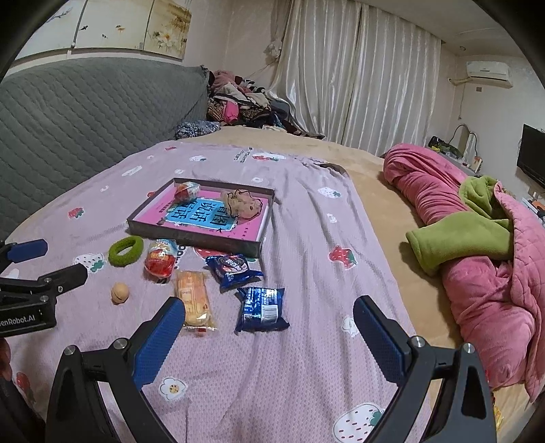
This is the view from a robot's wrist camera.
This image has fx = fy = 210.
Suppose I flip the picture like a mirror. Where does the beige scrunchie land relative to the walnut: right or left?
Left.
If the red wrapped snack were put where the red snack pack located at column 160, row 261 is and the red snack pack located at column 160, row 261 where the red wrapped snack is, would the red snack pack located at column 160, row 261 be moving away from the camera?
Yes.
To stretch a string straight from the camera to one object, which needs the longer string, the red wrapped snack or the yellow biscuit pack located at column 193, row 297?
The red wrapped snack.
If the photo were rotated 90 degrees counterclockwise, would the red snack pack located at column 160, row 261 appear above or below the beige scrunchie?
Below.
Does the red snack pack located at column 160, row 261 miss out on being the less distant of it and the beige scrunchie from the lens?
No.
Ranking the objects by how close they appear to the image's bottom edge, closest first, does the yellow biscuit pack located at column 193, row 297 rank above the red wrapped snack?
Yes.
